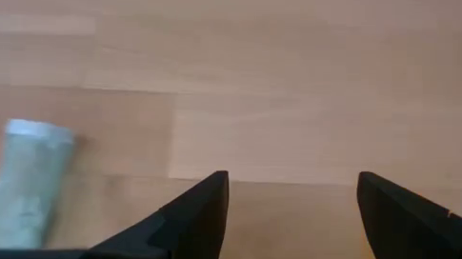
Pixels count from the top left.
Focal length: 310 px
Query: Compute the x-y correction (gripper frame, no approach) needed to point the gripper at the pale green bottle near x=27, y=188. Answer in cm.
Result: left: 12.6 centimeters / down: 2.0 centimeters
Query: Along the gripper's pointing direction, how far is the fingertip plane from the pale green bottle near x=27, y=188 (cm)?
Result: ~3.0 centimeters
